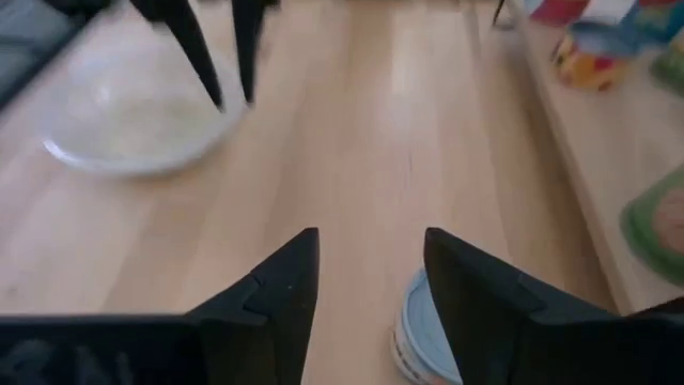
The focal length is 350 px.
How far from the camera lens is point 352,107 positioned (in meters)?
0.35

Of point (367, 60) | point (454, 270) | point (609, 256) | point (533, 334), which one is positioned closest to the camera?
point (533, 334)

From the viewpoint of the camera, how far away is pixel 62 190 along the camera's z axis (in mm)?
283

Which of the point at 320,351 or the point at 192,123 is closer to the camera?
the point at 320,351

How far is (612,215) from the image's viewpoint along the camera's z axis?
0.762 feet

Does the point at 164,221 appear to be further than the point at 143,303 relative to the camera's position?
Yes

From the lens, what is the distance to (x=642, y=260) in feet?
0.69

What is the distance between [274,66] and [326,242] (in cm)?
22.9

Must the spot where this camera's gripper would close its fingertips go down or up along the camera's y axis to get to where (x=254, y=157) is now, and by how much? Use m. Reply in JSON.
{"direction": "up", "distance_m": 0.051}

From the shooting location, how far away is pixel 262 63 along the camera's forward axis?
1.293ft

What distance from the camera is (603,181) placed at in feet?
0.82

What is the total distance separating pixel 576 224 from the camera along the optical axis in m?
0.28

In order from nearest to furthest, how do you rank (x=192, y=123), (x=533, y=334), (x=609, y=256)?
(x=533, y=334) < (x=609, y=256) < (x=192, y=123)

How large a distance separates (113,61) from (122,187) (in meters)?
0.12

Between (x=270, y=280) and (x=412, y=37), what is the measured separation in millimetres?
434

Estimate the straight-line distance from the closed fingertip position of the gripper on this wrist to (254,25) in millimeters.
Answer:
159

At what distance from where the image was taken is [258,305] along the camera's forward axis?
6.1 centimetres

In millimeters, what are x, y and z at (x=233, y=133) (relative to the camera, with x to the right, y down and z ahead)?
(-102, -57, 327)

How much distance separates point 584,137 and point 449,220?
0.417 ft

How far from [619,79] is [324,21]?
0.33 m

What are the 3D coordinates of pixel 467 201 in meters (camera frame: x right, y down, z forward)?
(0.105, 0.007, 0.290)

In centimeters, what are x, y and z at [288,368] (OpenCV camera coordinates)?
(-1.1, 3.6, 7.2)

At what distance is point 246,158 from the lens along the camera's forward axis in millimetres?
310

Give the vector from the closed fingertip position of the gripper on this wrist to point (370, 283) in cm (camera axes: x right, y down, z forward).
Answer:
(1.0, 4.6, 13.7)

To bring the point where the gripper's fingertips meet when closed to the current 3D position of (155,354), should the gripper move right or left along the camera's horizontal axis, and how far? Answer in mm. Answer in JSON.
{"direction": "left", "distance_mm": 29}

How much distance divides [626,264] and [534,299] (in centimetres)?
20.4

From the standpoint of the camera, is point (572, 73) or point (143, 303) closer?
point (143, 303)
